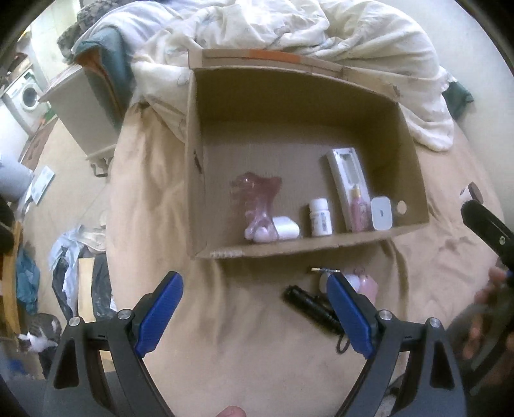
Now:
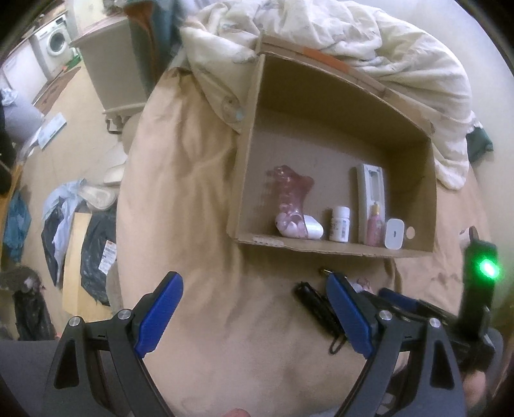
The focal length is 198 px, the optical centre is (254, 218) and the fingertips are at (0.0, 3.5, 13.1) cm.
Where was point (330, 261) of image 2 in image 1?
[318, 258]
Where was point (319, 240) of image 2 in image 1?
[296, 240]
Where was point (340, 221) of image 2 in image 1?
[318, 214]
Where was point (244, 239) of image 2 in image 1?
[204, 256]
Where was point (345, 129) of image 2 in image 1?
[305, 119]
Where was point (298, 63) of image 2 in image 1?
[236, 69]
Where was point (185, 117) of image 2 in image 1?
[150, 149]
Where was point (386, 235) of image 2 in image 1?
[372, 217]
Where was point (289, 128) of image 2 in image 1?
[245, 134]
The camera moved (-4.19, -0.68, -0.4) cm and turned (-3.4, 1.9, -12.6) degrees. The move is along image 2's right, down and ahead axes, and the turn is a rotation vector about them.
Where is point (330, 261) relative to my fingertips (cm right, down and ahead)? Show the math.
In image 1: (318, 258)
Lens distortion: too large to triangulate
Depth by eye: about 24.9 cm
Right of the camera: about 10.2 cm
Down from the camera: about 5.9 cm
Offset = (right, down, depth) - fingertips = (10.2, 5.9, 24.9) - (0.0, 3.5, 13.1) = (10.2, 2.4, 11.8) cm
Would closing now pinch that exact spot? no
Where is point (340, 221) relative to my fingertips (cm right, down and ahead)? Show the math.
In image 1: (318, 214)
Lens distortion: too large to triangulate
Depth by eye: about 24.5 cm
Right of the camera: about 11.3 cm
Down from the camera: about 0.4 cm
Offset = (right, down, depth) - fingertips = (11.3, 0.4, 24.5) - (0.0, 3.5, 13.1) = (11.3, -3.1, 11.4) cm
Would closing now pinch that exact spot? no
